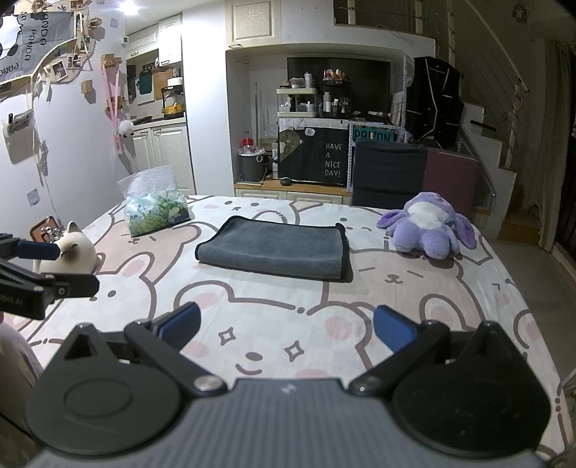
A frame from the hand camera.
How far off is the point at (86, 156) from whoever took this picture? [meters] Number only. 0.90
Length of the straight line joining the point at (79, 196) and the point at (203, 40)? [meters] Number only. 1.72
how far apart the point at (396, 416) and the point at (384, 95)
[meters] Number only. 2.59
